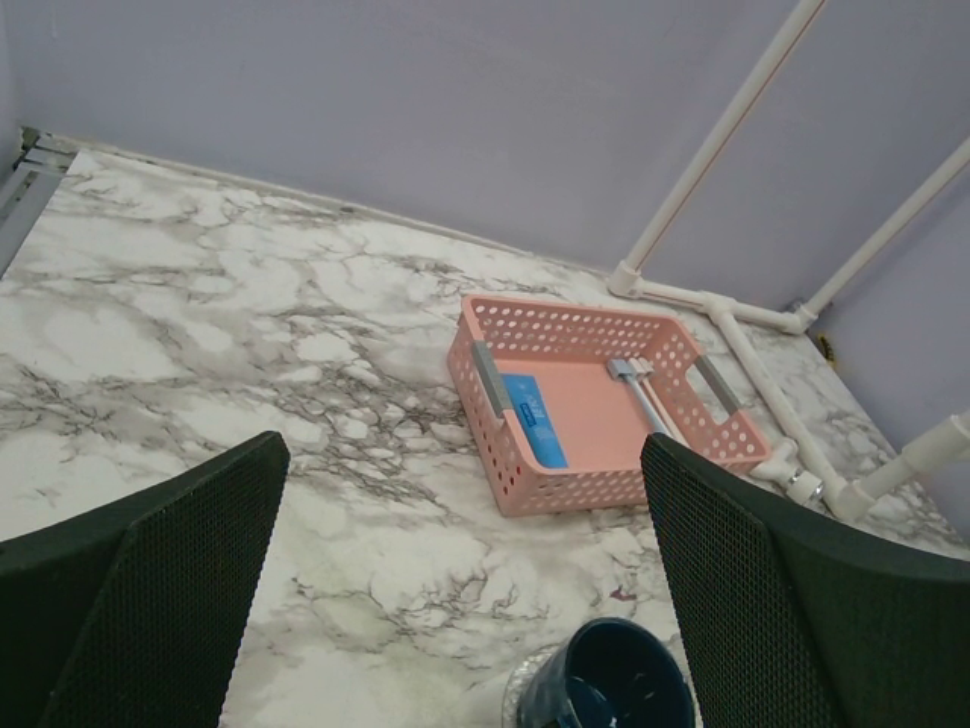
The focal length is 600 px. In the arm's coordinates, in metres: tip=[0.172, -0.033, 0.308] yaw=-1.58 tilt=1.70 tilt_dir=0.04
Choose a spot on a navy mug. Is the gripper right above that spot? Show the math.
Navy mug: pixel (611, 678)
Where the gripper would land: below the picture
Gap right in the picture ≈ 0.206 m
Gap up in the picture ≈ 0.064 m
Picture right, in the arm's axes = (cos(yaw), sin(yaw)) = (cos(-1.58), sin(-1.58)) = (-0.009, -1.000)
Picture up, in the arm's axes = (-sin(yaw), cos(yaw)) = (1.000, -0.009)
Move = gap right * picture right + gap up * picture up = 0.206 * (-0.009, -1.000) + 0.064 * (1.000, -0.009) = (0.062, -0.207) m
Goal = tip + move = (0.172, -0.033) + (0.062, -0.207) = (0.234, -0.240) m
Length of the move = sqrt(0.062^2 + (-0.207)^2) = 0.216 m
Lined up (within 0.02 m)? 0.216 >= 0.02, so no
